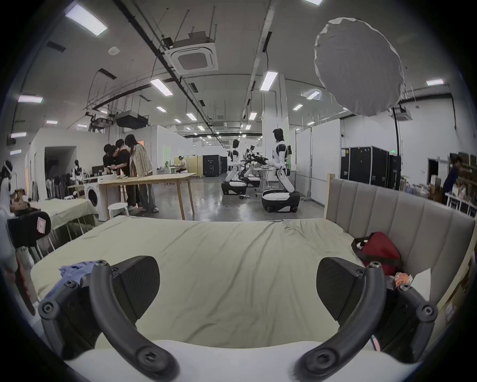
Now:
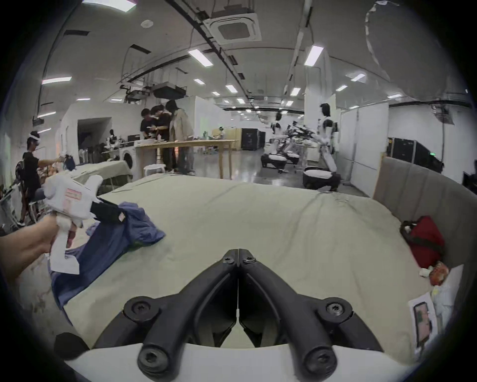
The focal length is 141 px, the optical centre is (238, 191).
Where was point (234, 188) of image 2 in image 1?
[189, 230]
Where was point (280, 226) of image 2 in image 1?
[226, 267]
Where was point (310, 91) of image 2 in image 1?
[266, 115]
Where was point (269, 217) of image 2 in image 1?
[217, 259]
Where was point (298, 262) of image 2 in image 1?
[237, 300]
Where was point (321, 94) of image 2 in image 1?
[277, 116]
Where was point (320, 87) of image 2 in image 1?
[276, 109]
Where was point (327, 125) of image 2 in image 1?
[280, 150]
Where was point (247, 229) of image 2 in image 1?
[196, 273]
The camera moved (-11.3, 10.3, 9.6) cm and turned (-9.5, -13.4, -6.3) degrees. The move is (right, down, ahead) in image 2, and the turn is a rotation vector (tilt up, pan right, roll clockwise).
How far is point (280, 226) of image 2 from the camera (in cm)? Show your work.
Match in image 1: (226, 267)
Lens distortion: too large to triangulate
Depth ≈ 52.1 cm
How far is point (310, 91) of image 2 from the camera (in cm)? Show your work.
Match in image 1: (266, 115)
Lens distortion: too large to triangulate
Depth ≈ 424.5 cm
